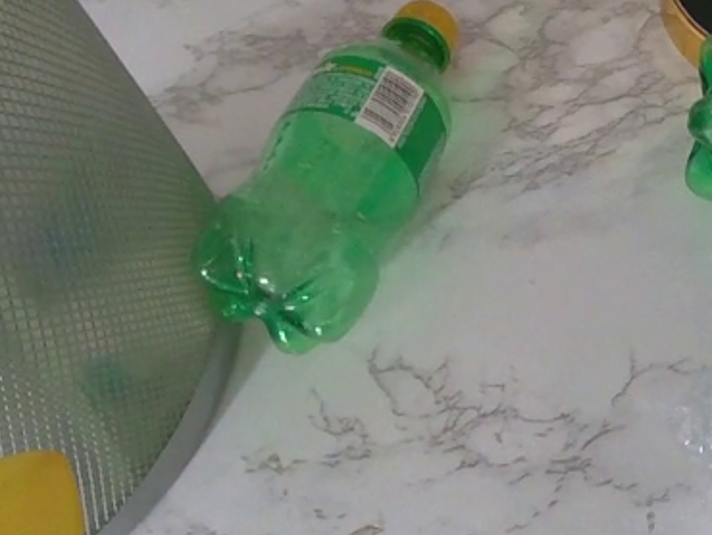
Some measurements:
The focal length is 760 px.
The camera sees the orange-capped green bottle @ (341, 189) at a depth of 261 millimetres.
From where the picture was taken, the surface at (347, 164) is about 263 millimetres away.
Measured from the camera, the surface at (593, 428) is 243 millimetres away.
